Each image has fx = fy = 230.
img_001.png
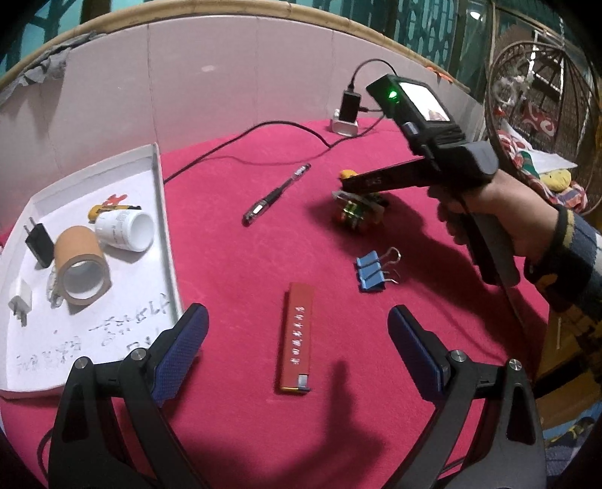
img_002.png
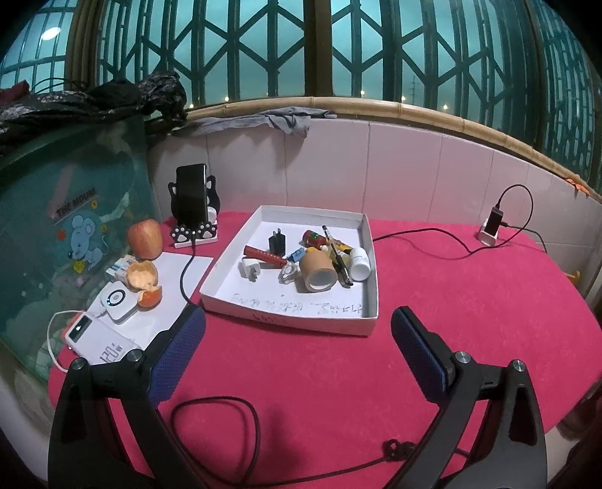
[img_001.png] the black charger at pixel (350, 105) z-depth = 40.4 cm.
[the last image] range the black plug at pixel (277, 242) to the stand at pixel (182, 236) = 21.6 cm.
